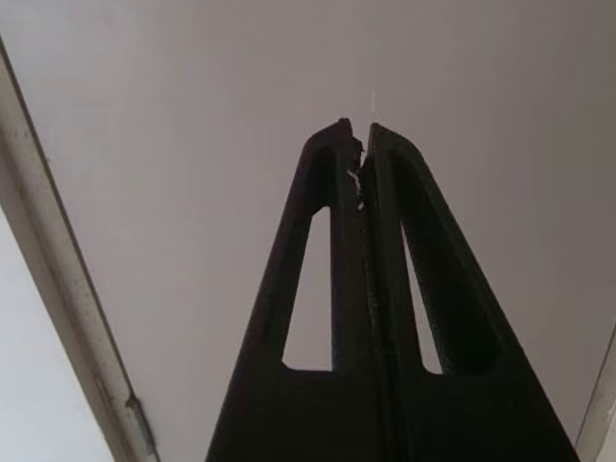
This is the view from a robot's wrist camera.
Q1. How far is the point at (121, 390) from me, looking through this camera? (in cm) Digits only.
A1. 84.1

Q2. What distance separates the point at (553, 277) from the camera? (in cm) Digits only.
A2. 72.1

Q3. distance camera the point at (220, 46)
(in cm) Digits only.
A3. 55.1

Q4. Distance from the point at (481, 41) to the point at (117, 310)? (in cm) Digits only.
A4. 44.3

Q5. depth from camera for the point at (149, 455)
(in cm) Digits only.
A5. 93.1

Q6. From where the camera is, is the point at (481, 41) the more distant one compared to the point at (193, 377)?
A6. no

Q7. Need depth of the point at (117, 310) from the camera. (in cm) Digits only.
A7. 75.5

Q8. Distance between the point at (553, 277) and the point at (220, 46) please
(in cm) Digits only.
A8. 39.2

